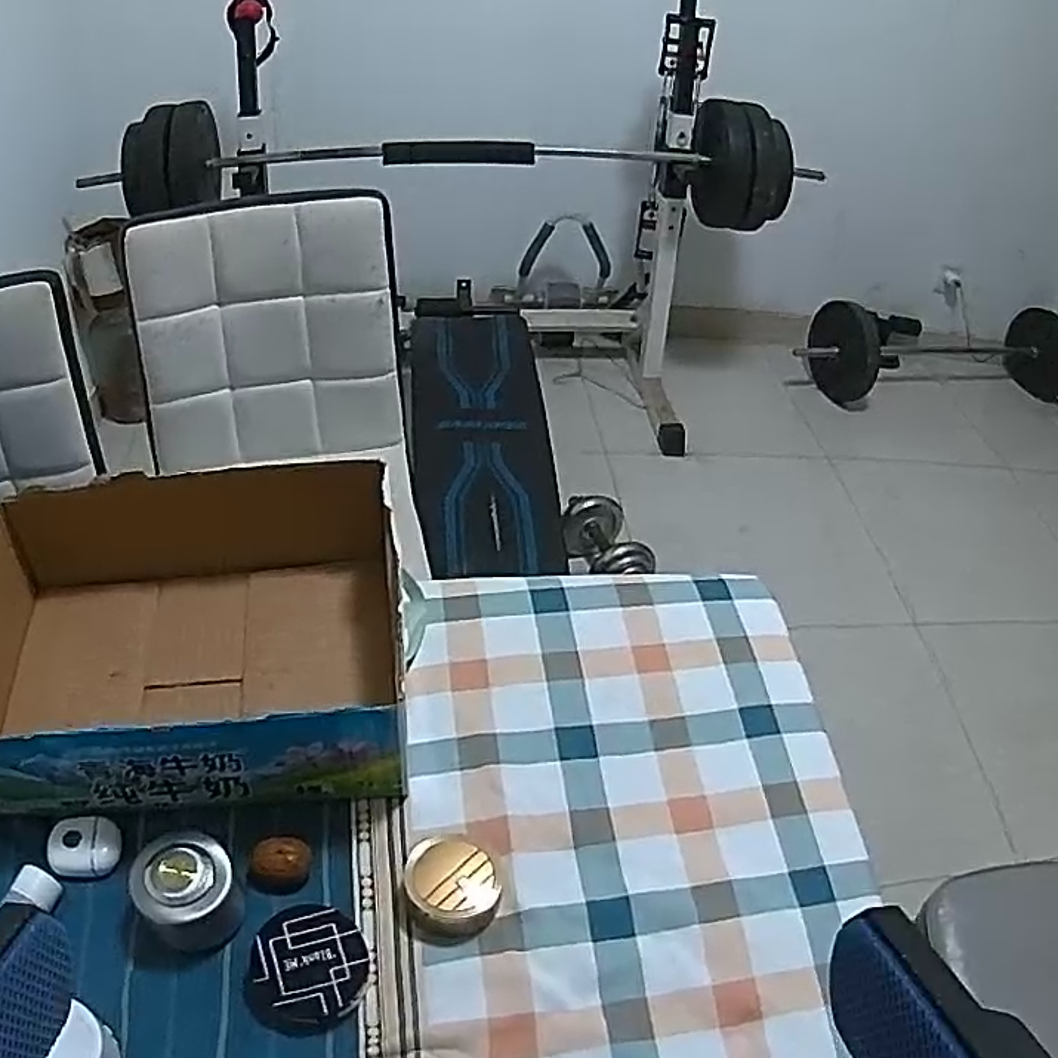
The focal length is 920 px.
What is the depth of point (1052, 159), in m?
1.978
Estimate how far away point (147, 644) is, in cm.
71.9
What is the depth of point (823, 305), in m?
2.201
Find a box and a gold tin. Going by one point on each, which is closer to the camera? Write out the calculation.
Box: pixel (176, 620), depth ≈ 73.6 cm
Gold tin: pixel (453, 888), depth ≈ 56.5 cm
Depths: 56.5 < 73.6
Answer: gold tin
